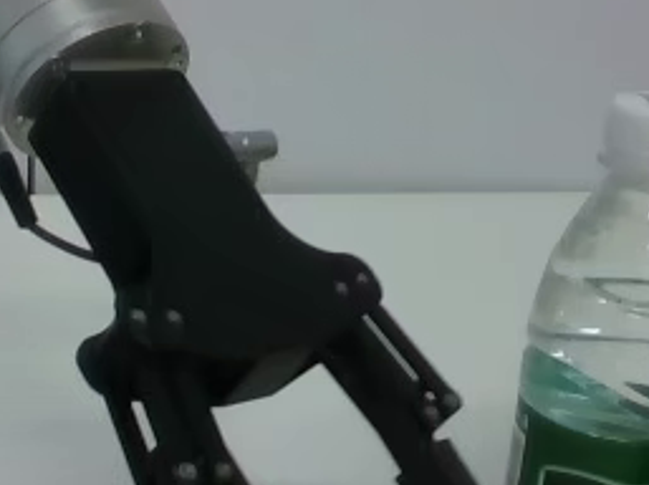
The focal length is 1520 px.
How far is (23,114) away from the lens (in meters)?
0.419

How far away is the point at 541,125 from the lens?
3.133ft

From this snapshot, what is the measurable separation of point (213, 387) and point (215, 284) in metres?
0.029

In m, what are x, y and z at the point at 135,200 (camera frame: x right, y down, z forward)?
(-0.049, -0.011, 0.394)

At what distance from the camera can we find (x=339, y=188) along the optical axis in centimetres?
93.6

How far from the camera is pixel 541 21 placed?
3.050 feet

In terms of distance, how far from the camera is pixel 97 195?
0.402m

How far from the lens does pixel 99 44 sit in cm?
41.6

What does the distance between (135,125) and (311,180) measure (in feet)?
1.717

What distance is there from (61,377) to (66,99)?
262 millimetres

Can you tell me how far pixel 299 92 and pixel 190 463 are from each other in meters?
0.546

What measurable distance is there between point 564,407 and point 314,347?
9.9 centimetres

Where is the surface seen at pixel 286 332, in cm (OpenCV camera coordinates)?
(-1.0, 2.3, 39.1)

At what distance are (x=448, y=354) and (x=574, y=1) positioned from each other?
0.309 metres

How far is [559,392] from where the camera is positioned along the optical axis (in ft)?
1.507

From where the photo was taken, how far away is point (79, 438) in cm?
59.8

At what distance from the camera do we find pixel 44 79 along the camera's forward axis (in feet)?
1.355

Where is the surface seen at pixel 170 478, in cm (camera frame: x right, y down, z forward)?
(-3.9, 6.0, 38.3)
